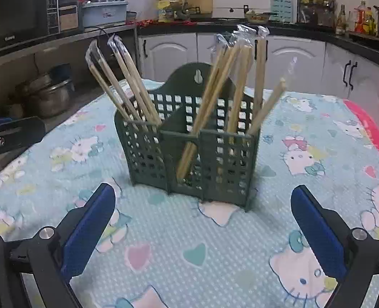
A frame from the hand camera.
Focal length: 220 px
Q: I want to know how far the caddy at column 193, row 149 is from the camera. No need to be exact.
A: roughly 0.26 meters
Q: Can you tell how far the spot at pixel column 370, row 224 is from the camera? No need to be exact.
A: roughly 0.21 meters
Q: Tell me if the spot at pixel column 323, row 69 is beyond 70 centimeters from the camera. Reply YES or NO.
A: YES
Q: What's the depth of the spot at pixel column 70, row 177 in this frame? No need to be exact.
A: roughly 0.33 meters
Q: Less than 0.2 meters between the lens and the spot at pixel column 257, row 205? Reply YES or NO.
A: NO
